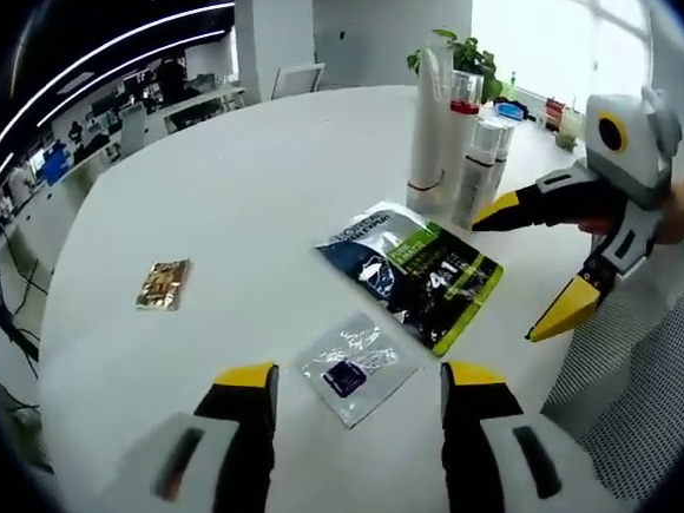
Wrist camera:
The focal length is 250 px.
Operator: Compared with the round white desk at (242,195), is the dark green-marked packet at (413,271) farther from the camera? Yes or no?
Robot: no
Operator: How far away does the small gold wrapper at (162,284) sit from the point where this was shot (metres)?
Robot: 0.216 metres
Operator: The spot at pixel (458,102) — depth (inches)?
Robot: 8.3 inches
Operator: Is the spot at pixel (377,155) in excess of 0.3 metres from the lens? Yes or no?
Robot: yes
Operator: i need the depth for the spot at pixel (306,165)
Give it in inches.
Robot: 15.0 inches
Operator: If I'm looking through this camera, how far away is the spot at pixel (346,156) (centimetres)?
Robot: 40.2 centimetres
